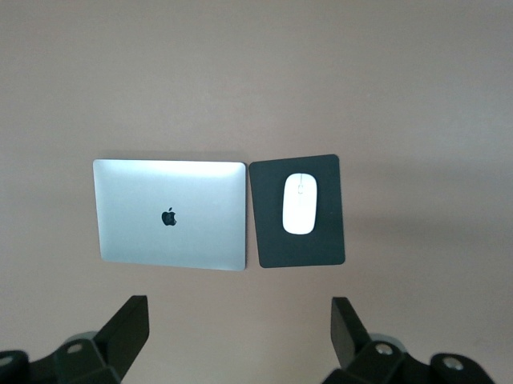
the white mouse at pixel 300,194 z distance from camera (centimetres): 56
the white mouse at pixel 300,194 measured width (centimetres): 6
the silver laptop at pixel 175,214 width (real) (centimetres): 21
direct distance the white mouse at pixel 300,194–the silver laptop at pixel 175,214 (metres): 0.24
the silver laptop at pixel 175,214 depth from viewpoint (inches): 24
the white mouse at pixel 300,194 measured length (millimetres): 111
